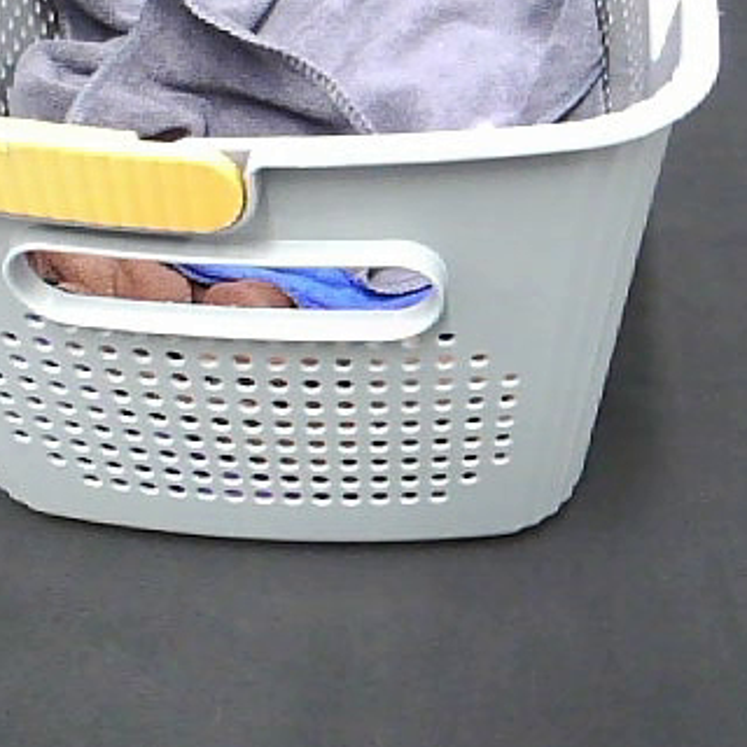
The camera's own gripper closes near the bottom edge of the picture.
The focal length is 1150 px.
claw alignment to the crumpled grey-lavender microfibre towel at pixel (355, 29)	Left: 1 centimeter, up: 6 centimeters
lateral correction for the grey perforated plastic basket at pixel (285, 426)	Left
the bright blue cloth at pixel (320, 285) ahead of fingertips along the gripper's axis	32 centimeters
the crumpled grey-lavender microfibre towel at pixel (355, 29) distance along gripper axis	44 centimeters
